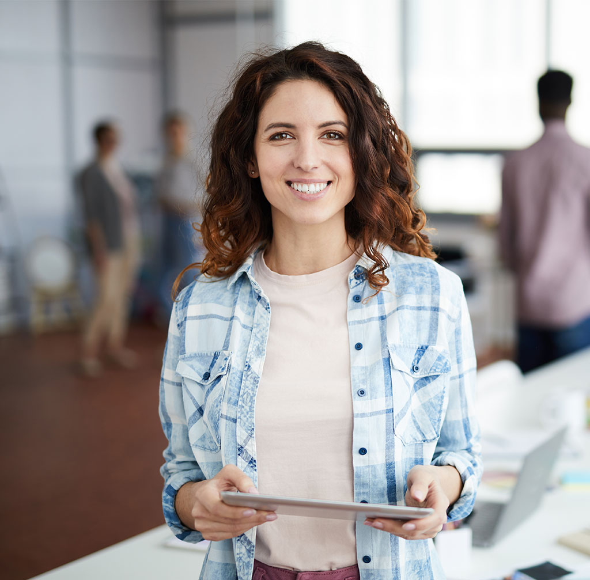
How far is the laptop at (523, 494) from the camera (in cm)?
174.5
